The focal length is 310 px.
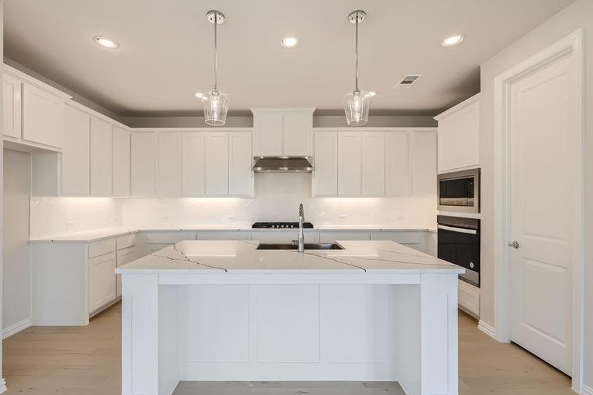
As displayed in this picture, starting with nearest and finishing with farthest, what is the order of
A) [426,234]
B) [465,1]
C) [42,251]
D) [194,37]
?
[465,1], [194,37], [42,251], [426,234]

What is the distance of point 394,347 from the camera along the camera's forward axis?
87.7 inches

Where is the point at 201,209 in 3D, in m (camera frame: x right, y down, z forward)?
(-1.54, 0.19, 4.93)

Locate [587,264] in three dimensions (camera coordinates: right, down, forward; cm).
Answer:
(192, 45, 211)

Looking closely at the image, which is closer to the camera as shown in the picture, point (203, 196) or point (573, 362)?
point (573, 362)

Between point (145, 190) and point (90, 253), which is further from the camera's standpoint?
point (145, 190)

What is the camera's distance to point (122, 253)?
153 inches

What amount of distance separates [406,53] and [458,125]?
3.72ft

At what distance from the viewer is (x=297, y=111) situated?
14.8 feet

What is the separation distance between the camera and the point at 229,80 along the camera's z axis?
346 centimetres

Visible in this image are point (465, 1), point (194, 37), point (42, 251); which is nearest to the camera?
point (465, 1)

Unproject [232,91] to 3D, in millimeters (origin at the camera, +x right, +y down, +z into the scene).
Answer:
(-800, -1309, 3820)

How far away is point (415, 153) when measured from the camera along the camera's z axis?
15.4ft

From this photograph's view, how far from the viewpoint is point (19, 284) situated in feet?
9.84

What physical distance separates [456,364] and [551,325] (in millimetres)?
1204

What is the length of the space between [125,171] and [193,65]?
2215mm

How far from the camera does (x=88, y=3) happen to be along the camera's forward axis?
83.6 inches

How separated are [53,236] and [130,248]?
92 centimetres

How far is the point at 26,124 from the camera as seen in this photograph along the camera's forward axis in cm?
267

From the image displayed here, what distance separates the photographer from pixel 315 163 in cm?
464

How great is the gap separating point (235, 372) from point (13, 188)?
9.23 ft

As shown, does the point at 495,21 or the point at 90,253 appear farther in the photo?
the point at 90,253

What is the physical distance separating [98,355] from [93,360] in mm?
84
